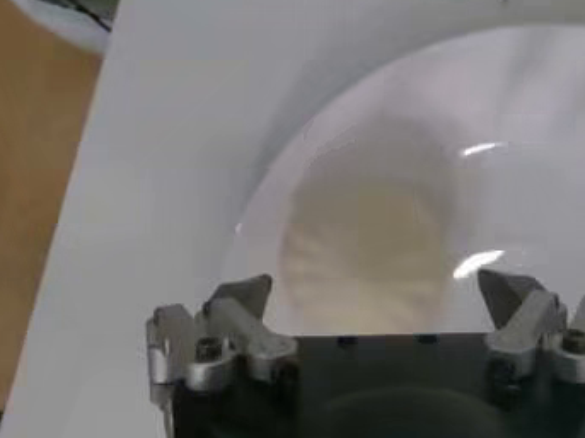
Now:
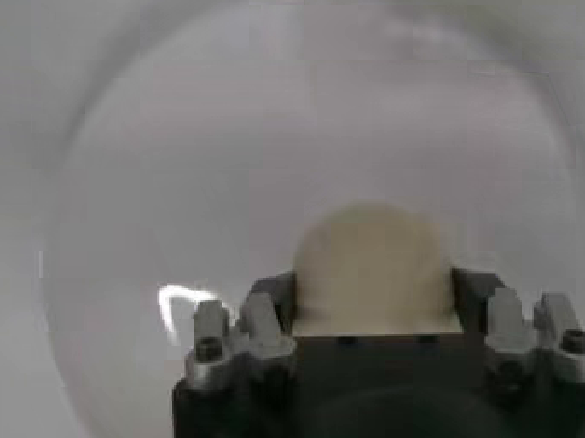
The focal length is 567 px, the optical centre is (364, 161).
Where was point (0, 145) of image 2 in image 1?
[194, 128]
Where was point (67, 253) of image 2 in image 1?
[250, 271]
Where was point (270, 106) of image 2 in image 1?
[514, 147]
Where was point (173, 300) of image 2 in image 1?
hidden
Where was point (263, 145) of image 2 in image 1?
[495, 192]
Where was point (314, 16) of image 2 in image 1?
out of view
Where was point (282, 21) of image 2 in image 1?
[557, 47]
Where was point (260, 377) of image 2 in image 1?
on the gripper
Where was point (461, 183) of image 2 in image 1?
out of view
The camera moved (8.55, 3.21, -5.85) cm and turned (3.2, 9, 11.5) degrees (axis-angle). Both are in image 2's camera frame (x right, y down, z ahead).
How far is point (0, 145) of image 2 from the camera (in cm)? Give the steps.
In image 1: (194, 128)
Lens distortion: small
With the camera's turn undone = (194, 128) rotated by (-3.2, -9, -11.5) degrees = (92, 205)
Disparity in x = 92 - 0 = 92 px
Pixels from centre = 92 - 364 = -272 px
Depth = (focal length * move right - pixels from centre * move ahead) / disparity = (567 * 8.55 - (-272) * (-5.85)) / 92 = (4847.85 - 1591.2) / 92 = 3256.65 / 92 = 35.4 cm
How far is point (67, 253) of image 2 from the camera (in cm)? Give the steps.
In image 1: (250, 271)
Lens distortion: small
With the camera's turn undone = (250, 271) rotated by (-3.2, -9, -11.5) degrees = (181, 341)
Disparity in x = 181 - 67 = 114 px
Pixels from centre = 181 - 364 = -183 px
Depth = (focal length * move right - pixels from centre * move ahead) / disparity = (567 * 8.55 - (-183) * (-5.85)) / 114 = (4847.85 - 1070.55) / 114 = 3777.3 / 114 = 33.1 cm
